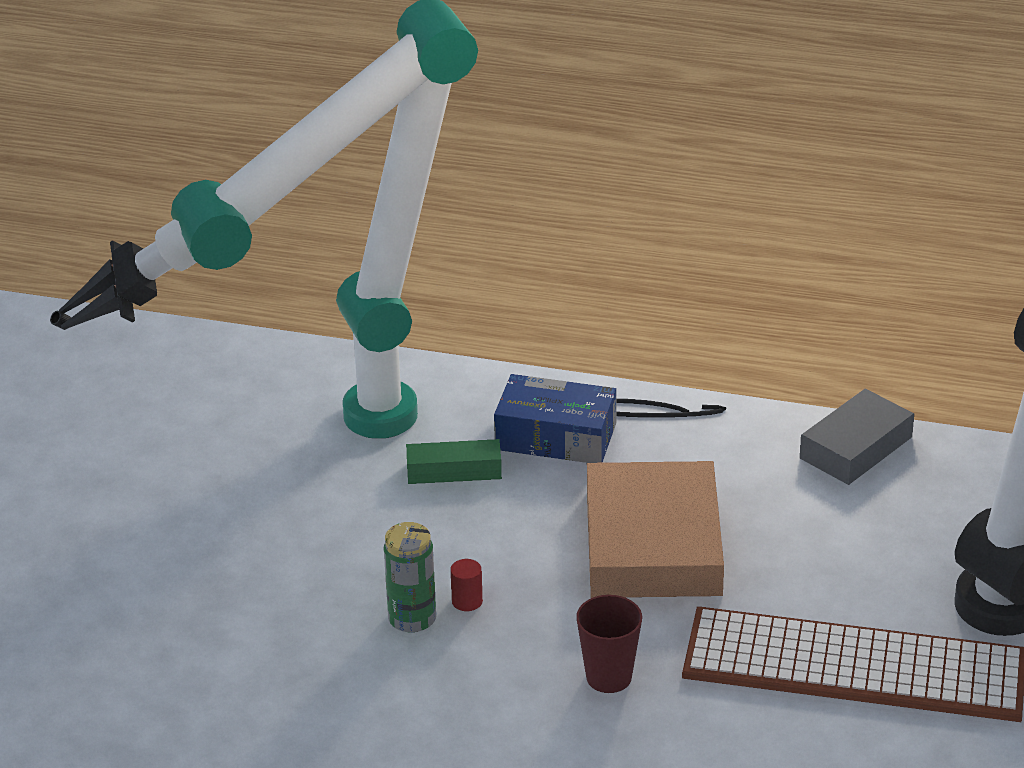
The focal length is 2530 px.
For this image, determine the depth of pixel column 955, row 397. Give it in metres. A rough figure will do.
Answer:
approximately 4.8m
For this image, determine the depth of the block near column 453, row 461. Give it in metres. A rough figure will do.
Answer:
approximately 3.6m
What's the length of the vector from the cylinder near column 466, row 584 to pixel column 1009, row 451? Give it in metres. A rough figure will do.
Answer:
approximately 0.7m
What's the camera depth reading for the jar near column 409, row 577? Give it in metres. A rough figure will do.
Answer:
approximately 3.3m
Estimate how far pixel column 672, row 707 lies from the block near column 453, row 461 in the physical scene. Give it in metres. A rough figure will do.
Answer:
approximately 0.5m
